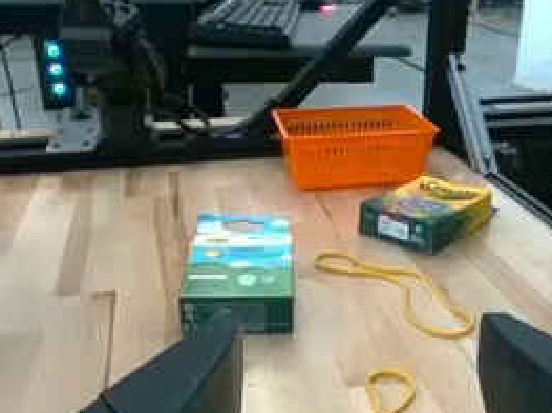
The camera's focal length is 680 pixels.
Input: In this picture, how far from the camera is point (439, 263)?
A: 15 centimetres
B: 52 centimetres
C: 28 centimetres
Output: B: 52 centimetres
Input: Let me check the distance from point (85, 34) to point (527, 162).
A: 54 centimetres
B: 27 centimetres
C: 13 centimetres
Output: A: 54 centimetres
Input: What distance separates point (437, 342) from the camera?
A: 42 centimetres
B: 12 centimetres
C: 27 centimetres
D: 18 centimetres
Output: A: 42 centimetres
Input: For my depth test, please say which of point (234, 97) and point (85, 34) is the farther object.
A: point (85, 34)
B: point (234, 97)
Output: B: point (234, 97)
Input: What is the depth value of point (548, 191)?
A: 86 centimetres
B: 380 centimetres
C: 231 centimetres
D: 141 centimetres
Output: A: 86 centimetres
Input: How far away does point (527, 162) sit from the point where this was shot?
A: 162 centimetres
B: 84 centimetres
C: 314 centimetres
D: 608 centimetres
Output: B: 84 centimetres
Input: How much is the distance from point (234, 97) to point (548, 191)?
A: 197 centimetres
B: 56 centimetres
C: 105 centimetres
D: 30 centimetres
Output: B: 56 centimetres
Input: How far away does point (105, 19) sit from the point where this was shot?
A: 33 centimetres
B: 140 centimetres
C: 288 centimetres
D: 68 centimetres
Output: D: 68 centimetres
